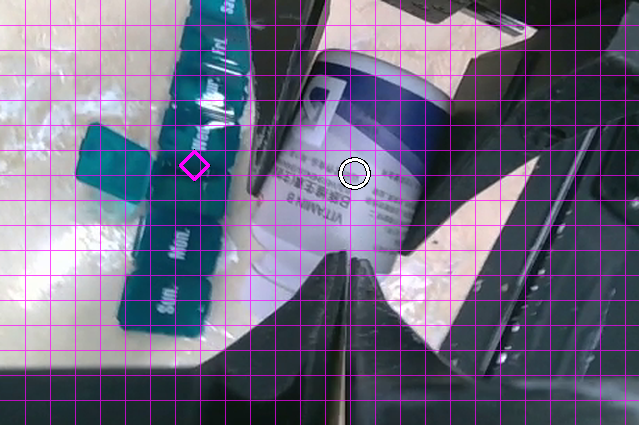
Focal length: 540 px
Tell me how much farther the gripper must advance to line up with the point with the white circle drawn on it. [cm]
Depth-wise, along the approach, the point with the white circle drawn on it lies in front of the fingers by 2.6 cm.
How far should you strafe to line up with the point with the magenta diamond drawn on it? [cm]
Seen from the wrist camera, the point with the magenta diamond drawn on it is offset from the fingertips by 8.5 cm to the left.
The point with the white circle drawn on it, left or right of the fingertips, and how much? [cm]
The left/right displacement of the point with the white circle drawn on it relative to the tool tip is 0.2 cm to the right.
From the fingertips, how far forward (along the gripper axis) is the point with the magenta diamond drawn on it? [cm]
Along the tool axis, the point with the magenta diamond drawn on it sits beyond the tool tip by 11.0 cm.
